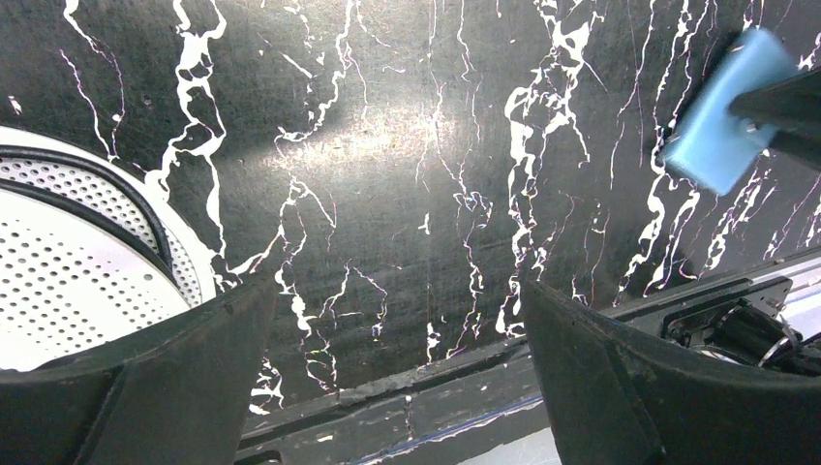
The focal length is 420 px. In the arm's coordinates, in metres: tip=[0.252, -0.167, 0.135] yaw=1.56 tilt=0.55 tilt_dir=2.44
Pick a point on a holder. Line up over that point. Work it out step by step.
Holder: at (716, 121)
Where the gripper would land: (326, 182)
Gap right in the picture ≈ 0.300 m
Gap up in the picture ≈ 0.020 m
Picture right, in the arm's axes = (cos(yaw), sin(yaw)) = (cos(1.56), sin(1.56)) = (0.011, 1.000)
Picture up, in the arm's axes = (-sin(yaw), cos(yaw)) = (-1.000, 0.011)
Move = gap right × picture right + gap up × picture up = 0.300 × (0.011, 1.000) + 0.020 × (-1.000, 0.011) = (-0.017, 0.300) m
New position = tip + move = (0.252, -0.167) + (-0.017, 0.300) = (0.235, 0.133) m
Distance to move = √((-0.017)² + 0.300²) = 0.300 m
Lined up already (within 0.02 m)? 0.300 ≥ 0.02, so no
